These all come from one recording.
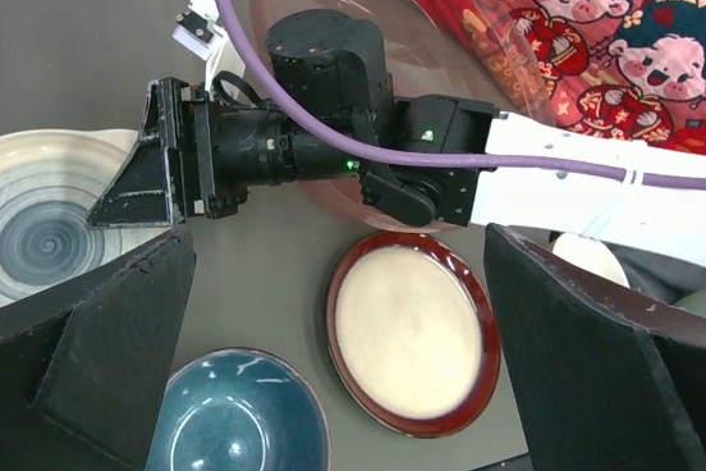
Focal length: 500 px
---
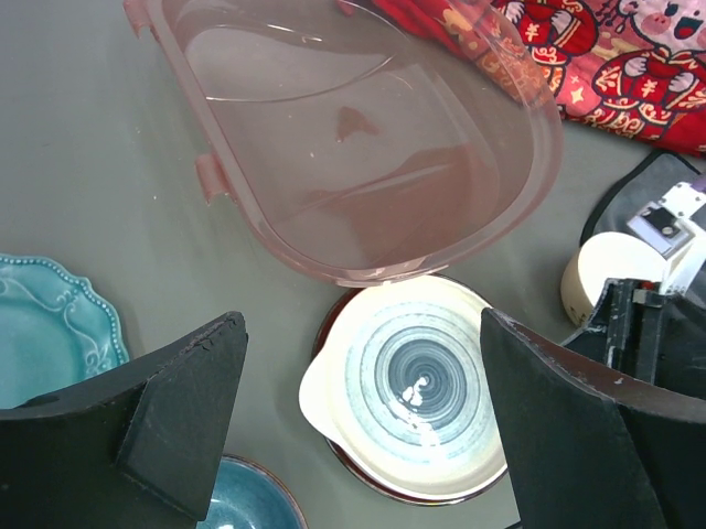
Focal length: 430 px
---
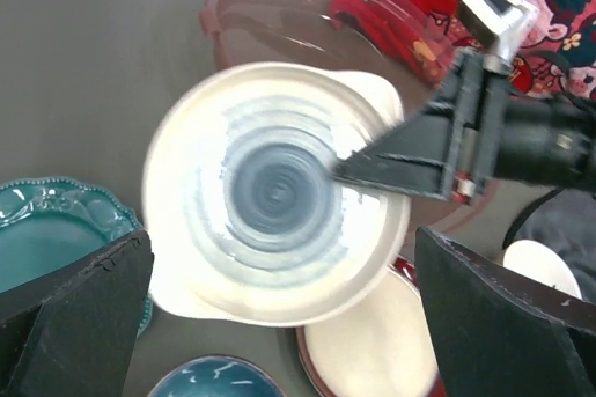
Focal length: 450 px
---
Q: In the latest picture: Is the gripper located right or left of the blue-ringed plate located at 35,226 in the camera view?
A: Right.
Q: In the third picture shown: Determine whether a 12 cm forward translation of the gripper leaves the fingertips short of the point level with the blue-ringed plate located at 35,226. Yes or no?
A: Yes.
